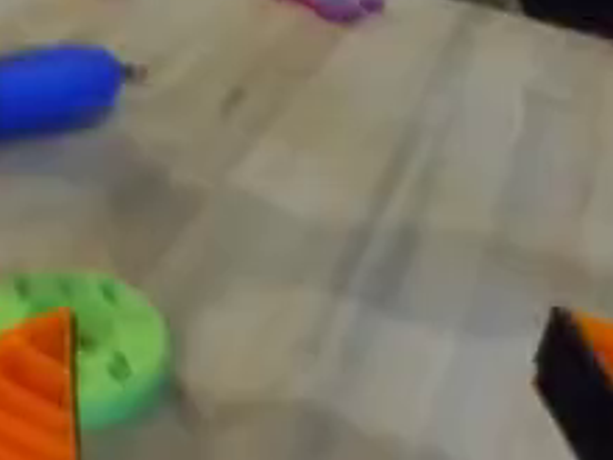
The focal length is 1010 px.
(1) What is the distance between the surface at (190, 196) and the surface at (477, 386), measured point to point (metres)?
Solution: 0.190 m
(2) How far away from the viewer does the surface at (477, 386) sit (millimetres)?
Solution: 496 mm
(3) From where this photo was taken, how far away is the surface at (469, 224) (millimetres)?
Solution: 631 mm
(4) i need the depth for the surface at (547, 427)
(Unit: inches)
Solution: 19.0 in
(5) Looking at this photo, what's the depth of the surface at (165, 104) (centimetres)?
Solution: 67.5 cm
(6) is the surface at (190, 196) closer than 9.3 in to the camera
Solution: No
